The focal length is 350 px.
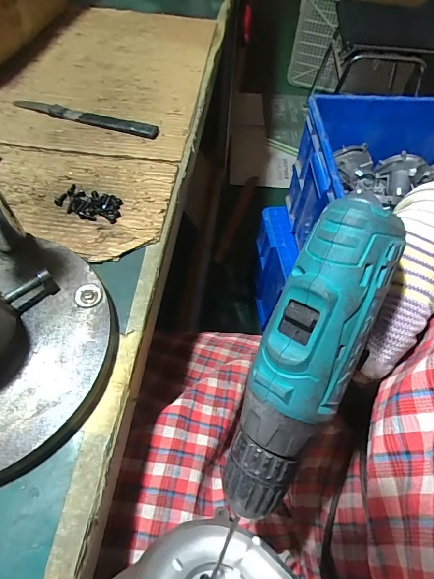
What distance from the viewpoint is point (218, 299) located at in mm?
1084

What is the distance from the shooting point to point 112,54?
54.6 centimetres

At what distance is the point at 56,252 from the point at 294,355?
22.2 cm

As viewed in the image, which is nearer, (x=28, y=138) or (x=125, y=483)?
(x=125, y=483)

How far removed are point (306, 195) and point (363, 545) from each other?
26.58 inches

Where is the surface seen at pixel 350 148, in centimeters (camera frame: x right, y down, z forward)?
(30.2, -32.0, 80.0)

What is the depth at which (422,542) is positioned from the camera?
0.506ft

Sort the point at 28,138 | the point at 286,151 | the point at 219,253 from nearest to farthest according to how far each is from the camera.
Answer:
1. the point at 28,138
2. the point at 219,253
3. the point at 286,151

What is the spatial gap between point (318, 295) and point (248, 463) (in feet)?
0.33

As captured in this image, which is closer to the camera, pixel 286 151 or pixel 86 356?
pixel 86 356

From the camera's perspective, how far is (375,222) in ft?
0.55

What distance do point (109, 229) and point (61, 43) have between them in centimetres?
41.8

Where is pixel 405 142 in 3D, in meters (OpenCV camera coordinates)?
(0.437, -0.340, 0.820)

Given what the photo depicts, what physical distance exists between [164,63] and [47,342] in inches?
18.51

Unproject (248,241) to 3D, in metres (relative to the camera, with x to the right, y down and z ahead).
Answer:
(0.118, -0.180, 1.338)

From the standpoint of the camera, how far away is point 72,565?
0.20 m

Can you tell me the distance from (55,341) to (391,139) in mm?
845

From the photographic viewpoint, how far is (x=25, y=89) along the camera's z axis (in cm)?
47.6

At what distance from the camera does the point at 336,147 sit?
0.80 metres

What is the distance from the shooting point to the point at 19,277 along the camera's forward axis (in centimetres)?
28.6

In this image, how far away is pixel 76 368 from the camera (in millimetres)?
246

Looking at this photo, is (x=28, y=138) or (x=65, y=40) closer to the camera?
(x=28, y=138)

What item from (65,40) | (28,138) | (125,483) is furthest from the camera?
(65,40)
